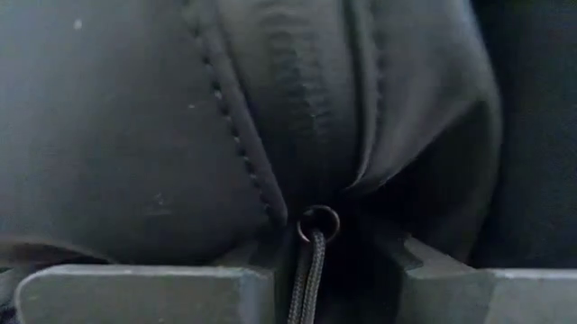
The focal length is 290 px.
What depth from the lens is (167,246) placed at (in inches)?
2.82

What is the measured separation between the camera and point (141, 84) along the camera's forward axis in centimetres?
5.8

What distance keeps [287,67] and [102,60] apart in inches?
1.42

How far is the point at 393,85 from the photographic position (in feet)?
0.224

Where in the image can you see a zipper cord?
(309, 269)

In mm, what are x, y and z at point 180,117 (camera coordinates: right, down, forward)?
(-23, -10, 61)

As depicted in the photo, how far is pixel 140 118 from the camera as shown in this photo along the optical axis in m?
0.060

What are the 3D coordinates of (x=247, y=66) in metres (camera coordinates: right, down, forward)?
(-0.009, -0.021, 0.061)

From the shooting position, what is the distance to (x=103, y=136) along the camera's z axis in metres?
0.060

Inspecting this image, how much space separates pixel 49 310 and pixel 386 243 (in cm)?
6.3

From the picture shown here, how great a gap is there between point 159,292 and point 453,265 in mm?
56

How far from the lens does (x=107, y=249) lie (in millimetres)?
67

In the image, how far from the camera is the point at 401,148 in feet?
0.244

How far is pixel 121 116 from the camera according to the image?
59mm
